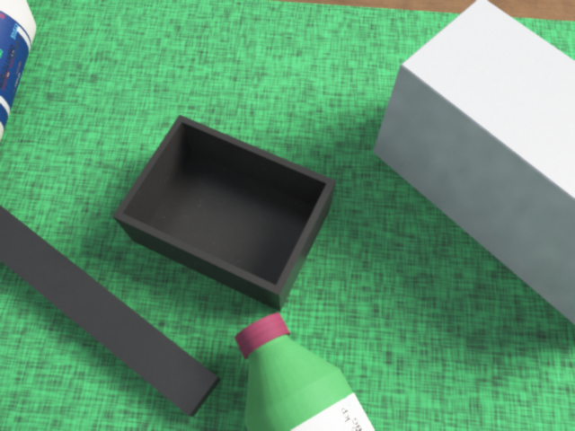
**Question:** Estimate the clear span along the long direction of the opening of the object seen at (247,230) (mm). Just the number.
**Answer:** 103

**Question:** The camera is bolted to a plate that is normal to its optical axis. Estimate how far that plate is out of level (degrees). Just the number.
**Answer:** 22

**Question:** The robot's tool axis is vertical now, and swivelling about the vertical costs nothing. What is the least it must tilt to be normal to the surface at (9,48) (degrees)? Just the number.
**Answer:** 72

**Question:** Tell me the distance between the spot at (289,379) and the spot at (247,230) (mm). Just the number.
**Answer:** 117

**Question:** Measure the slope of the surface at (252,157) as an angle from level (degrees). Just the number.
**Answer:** 89

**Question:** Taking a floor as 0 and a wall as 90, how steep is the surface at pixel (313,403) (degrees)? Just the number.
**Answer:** 12

